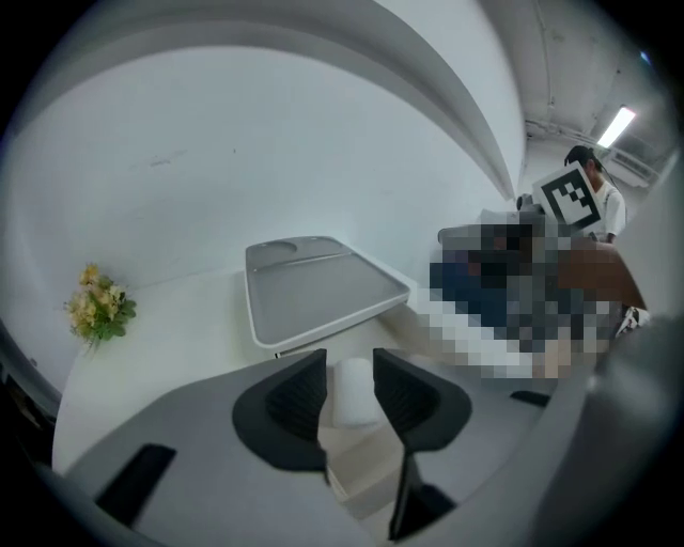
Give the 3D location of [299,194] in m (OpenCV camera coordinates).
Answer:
(-0.118, -0.213, 0.407)

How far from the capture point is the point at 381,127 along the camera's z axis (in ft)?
1.38

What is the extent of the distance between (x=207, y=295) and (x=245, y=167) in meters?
0.30

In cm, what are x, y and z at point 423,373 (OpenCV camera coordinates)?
(4.2, 5.2, 7.0)

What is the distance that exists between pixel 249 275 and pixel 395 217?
62.2 cm

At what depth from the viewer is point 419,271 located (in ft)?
3.37

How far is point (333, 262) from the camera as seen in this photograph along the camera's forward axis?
0.28 m

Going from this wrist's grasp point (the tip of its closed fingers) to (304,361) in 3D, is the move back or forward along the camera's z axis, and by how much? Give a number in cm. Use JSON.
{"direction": "back", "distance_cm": 1.9}

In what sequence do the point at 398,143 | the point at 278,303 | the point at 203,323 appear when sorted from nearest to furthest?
the point at 278,303 → the point at 203,323 → the point at 398,143

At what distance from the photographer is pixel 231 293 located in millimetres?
304

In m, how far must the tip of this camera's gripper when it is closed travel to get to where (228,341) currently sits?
0.22

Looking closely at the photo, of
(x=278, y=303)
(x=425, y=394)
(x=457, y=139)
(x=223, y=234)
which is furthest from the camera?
(x=457, y=139)

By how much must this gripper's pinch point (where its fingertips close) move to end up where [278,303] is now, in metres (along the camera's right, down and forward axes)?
(-0.082, -0.017, 0.066)

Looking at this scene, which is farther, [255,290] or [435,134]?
[435,134]

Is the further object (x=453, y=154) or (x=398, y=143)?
(x=453, y=154)

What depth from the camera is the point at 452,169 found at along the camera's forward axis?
733mm

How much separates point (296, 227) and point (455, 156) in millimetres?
987

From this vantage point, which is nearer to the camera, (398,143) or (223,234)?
(223,234)

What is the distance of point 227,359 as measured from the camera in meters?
0.19

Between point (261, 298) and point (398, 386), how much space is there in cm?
16.7

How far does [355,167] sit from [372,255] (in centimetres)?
36.2

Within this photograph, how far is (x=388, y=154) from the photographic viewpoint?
19.12 inches

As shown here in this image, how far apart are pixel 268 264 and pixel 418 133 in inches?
29.46

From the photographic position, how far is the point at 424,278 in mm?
1139

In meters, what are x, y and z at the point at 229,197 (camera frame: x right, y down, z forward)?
(-0.268, -0.178, 0.313)

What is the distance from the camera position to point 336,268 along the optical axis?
25.6cm

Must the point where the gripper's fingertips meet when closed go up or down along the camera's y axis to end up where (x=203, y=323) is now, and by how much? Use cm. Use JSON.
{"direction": "down", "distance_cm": 3.7}
